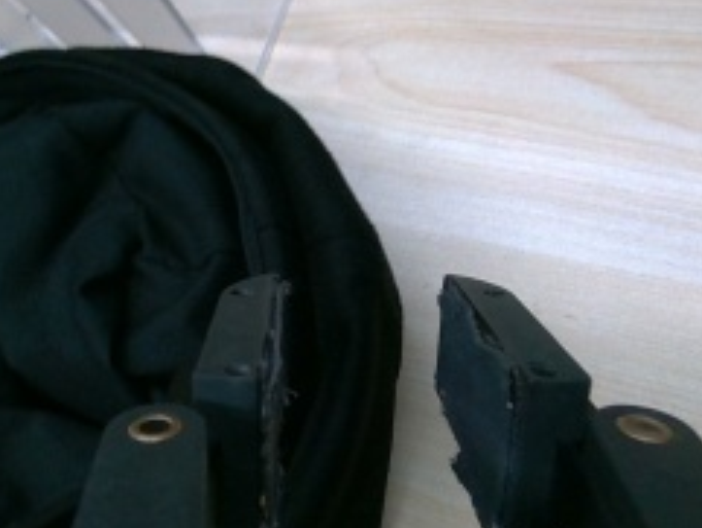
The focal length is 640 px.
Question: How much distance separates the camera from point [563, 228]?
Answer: 207 millimetres.

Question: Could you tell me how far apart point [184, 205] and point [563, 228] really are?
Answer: 118 millimetres.

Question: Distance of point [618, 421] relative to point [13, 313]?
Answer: 170 millimetres.

